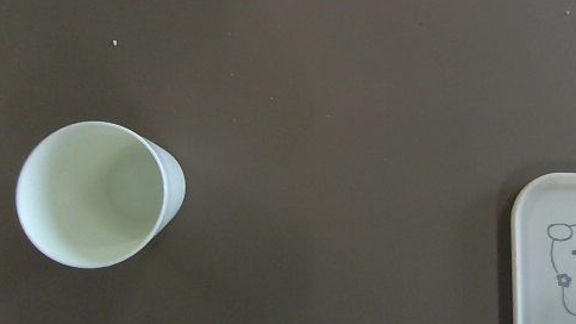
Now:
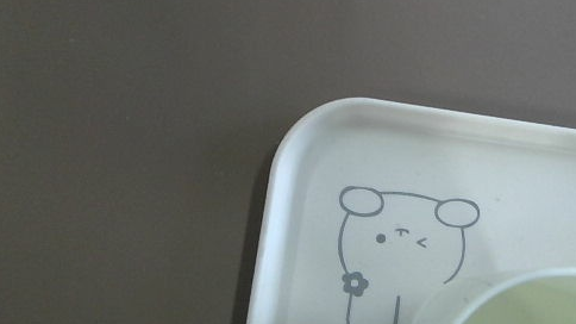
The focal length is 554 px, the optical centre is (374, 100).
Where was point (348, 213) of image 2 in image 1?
[553, 240]
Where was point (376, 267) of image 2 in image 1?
[574, 269]
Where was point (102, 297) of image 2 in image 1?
[427, 303]
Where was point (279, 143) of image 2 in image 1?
[511, 206]
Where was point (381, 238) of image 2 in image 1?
[574, 252]
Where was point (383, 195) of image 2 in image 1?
[571, 227]
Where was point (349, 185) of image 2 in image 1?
[551, 223]
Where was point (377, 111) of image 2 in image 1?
[563, 179]
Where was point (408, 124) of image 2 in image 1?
out of view
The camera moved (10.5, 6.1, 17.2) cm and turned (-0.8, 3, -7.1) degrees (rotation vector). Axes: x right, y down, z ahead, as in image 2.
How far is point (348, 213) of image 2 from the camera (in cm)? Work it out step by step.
Same point in image 1: (553, 240)
Lens distortion: small
With the camera's turn undone = (553, 240) rotated by (0.8, -3, 7.1) degrees = (503, 249)
Disparity in x = 503 - 348 = 155 px
Pixels from centre = 503 - 374 = 129 px
Depth = (focal length * move right - pixels from centre * move ahead) / disparity = (554 * 10.5 - 129 * 17.2) / 155 = (5817 - 2218.8) / 155 = 3598.2 / 155 = 23.2 cm
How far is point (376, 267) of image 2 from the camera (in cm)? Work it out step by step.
Same point in image 1: (574, 269)
Lens distortion: small
With the camera's turn undone = (574, 269) rotated by (0.8, -3, 7.1) degrees = (520, 279)
Disparity in x = 520 - 376 = 144 px
Pixels from centre = 520 - 374 = 146 px
Depth = (focal length * move right - pixels from centre * move ahead) / disparity = (554 * 10.5 - 146 * 17.2) / 144 = (5817 - 2511.2) / 144 = 3305.8 / 144 = 23.0 cm
